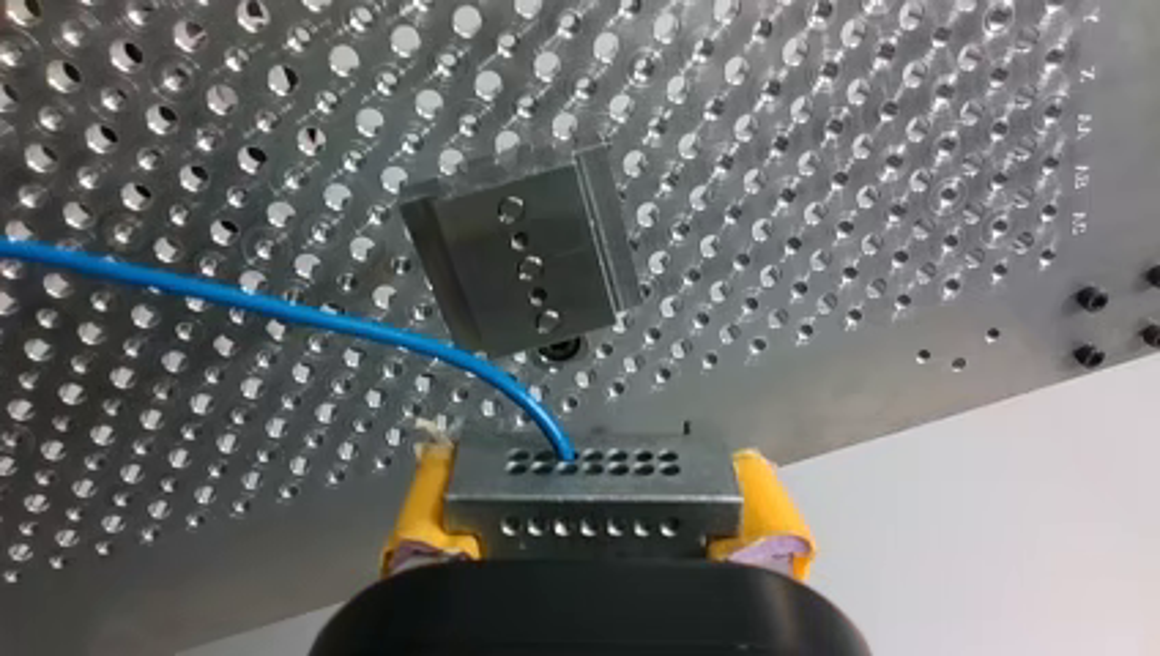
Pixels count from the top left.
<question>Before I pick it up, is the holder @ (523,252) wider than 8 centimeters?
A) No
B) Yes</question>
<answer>A)</answer>
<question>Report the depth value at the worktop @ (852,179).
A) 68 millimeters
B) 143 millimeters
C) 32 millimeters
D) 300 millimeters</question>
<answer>D)</answer>
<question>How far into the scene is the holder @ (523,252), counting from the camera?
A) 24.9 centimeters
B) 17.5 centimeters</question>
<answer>B)</answer>
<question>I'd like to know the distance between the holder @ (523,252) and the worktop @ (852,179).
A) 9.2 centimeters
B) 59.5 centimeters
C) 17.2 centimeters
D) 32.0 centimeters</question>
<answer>C)</answer>
